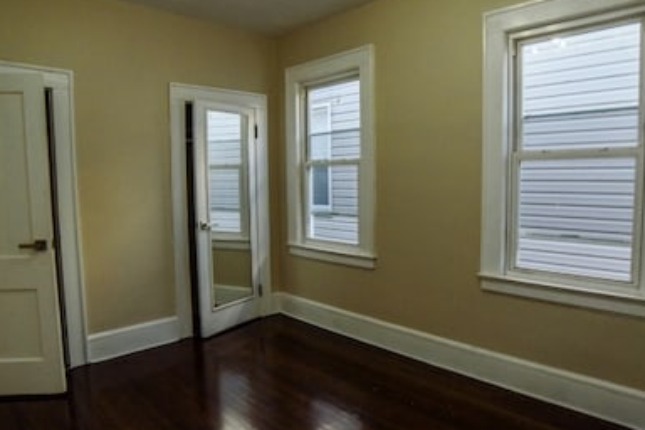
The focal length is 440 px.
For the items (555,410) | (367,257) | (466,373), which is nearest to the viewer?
(555,410)

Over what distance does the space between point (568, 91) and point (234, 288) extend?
3.07 metres

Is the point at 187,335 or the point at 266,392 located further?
the point at 187,335

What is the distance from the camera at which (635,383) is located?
2.22 metres

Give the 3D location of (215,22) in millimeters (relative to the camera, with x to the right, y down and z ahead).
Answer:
(-896, -1643, 3794)

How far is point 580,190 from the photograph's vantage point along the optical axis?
242 centimetres

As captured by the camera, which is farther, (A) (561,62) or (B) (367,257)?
(B) (367,257)

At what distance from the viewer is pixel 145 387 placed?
291cm

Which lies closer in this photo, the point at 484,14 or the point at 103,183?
the point at 484,14

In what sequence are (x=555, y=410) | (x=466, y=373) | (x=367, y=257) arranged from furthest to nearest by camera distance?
(x=367, y=257) → (x=466, y=373) → (x=555, y=410)

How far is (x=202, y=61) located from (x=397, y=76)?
1684 mm

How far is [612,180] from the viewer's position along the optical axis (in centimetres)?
229

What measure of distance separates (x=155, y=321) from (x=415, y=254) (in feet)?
7.07

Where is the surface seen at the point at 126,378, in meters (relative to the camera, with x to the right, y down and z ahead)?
(-1.31, 1.11, 3.05)

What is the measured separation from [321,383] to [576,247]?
5.86 ft

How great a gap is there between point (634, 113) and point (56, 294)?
3526 millimetres

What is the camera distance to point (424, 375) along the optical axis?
2.95 meters

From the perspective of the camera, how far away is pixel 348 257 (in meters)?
3.69

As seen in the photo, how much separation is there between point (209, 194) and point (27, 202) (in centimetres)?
131

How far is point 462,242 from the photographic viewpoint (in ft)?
9.52

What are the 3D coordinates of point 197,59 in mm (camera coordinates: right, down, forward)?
(-1034, -1303, 3734)

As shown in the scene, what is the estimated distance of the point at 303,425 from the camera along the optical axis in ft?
7.87

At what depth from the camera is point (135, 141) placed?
3.46 meters
